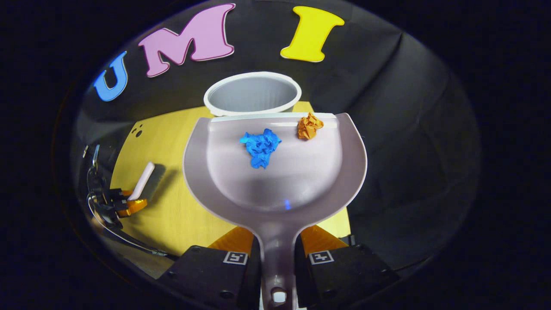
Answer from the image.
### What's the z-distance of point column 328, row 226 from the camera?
Depth: 34.4 centimeters.

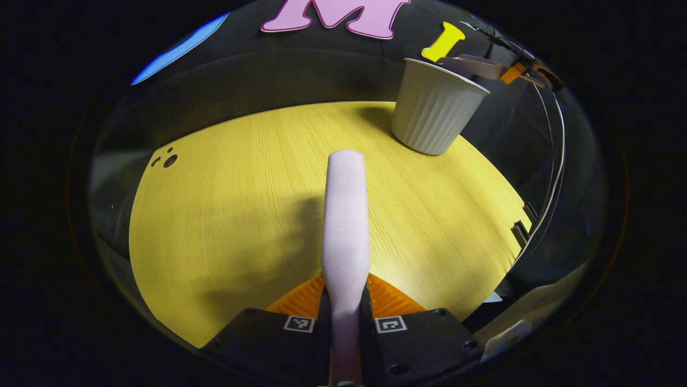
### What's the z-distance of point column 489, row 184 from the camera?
Depth: 33.7 centimeters.

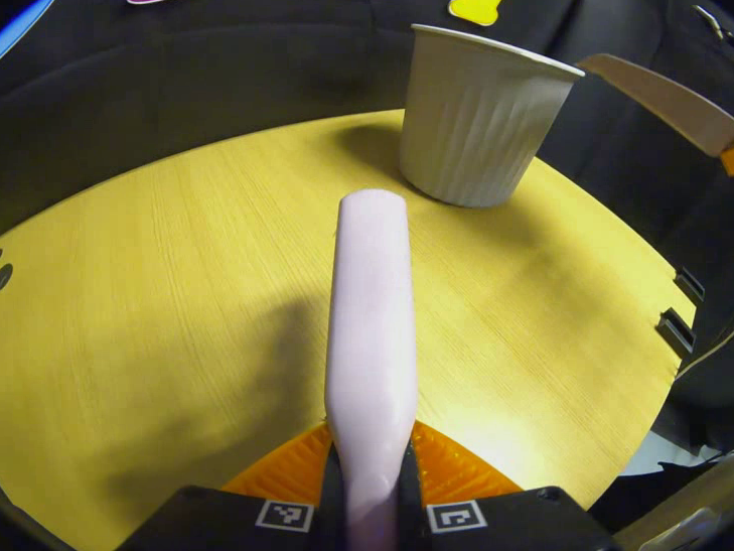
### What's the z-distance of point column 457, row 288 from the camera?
Depth: 29.5 centimeters.

